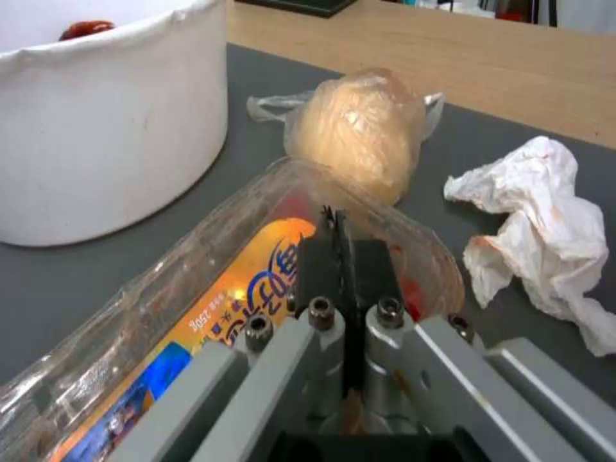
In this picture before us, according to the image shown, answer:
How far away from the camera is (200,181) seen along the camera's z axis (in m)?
0.238

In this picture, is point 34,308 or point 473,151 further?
point 473,151

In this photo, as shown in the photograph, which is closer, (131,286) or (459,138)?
(131,286)

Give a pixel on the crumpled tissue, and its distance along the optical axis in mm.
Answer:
(546,219), 155 mm

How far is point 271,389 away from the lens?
0.220ft

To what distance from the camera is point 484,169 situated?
0.655 feet

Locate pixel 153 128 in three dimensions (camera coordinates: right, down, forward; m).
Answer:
(-0.094, -0.046, 0.187)

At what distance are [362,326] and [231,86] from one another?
0.295 meters

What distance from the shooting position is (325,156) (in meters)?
0.189

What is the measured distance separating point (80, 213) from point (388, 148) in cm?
18.7

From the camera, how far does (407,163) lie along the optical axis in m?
0.190

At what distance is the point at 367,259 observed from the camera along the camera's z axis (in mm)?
114

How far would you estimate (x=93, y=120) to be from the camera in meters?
0.163

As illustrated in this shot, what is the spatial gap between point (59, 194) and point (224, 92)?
12.4cm

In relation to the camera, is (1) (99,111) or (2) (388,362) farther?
(1) (99,111)

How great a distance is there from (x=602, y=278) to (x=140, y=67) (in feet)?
0.885

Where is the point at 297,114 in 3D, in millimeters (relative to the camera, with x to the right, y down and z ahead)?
(-8, -62, 223)

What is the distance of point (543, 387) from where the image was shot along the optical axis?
0.067m
